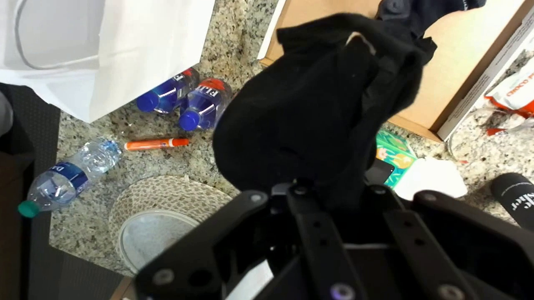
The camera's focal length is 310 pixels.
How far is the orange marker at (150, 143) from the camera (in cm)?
62.0
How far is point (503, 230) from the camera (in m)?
0.102
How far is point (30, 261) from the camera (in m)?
2.222
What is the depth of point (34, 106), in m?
1.682
